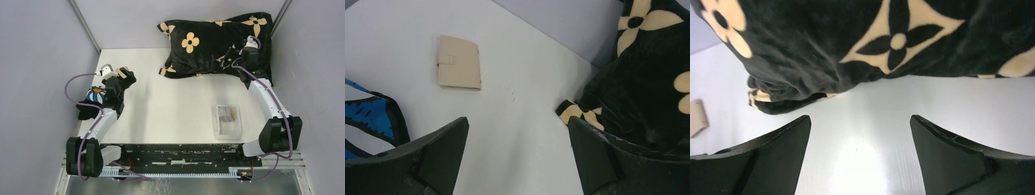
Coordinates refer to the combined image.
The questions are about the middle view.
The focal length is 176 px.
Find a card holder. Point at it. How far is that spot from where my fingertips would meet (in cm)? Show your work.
Where the fingertips would meet: pixel (517, 120), depth ≈ 14.9 cm
Card holder: pixel (459, 67), depth ≈ 32.8 cm
Ahead = object depth - fingertip depth = 32.8 - 14.9 = 17.9 cm
Right of the fingertips ≈ -11.2 cm
Down from the fingertips ≈ -7.5 cm
Distance = √(ahead² + right² + down²) = √(17.9² + (-11.2)² + (-7.5)²) = 22.4 cm
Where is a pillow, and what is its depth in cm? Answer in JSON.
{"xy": [646, 81], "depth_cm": 37.5}
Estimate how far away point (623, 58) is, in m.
0.411
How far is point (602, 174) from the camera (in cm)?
8.9
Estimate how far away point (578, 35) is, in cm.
49.0
